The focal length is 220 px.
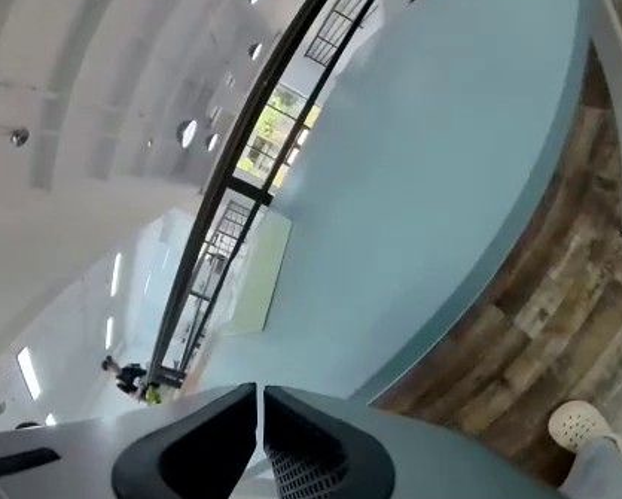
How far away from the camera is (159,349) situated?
1.25m

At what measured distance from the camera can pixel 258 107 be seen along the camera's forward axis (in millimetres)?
947

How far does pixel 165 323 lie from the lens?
1.21 m

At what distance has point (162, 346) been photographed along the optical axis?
4.136 feet
